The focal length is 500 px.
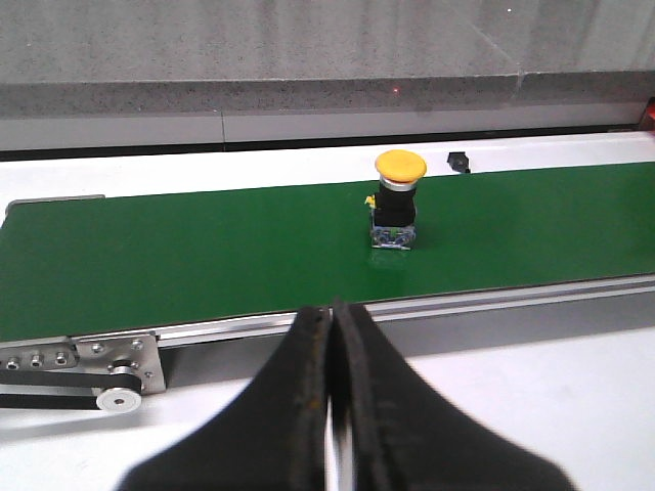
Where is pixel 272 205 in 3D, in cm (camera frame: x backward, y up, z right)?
(-44.3, 1.6, -4.9)

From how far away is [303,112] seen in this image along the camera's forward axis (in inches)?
24.39

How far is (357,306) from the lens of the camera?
0.117 metres

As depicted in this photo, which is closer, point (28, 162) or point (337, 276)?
point (337, 276)

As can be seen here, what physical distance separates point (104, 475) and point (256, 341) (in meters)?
0.138

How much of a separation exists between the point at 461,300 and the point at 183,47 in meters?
0.480

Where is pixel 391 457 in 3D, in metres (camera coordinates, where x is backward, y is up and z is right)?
(-0.061, -0.029, 0.008)

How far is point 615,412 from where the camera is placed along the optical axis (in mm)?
378

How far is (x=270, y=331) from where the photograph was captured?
35.6cm

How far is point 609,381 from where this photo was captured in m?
0.399

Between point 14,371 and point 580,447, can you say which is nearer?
point 14,371

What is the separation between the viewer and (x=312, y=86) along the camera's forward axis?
1.955 feet

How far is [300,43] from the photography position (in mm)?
674

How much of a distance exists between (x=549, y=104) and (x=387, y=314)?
45.5 cm

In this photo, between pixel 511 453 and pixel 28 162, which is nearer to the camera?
pixel 511 453

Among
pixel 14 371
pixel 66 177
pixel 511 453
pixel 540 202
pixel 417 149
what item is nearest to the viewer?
pixel 511 453

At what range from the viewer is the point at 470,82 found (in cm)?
62.5

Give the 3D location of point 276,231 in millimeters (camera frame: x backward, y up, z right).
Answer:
(-416, -7, -43)

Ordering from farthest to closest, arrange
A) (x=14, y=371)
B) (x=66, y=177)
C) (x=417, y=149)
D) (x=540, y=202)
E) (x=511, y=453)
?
(x=417, y=149)
(x=66, y=177)
(x=540, y=202)
(x=14, y=371)
(x=511, y=453)

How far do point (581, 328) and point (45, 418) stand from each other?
42.8 centimetres

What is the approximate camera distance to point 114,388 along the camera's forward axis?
0.325m

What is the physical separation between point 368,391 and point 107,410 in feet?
1.030

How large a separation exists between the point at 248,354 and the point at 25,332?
156 millimetres
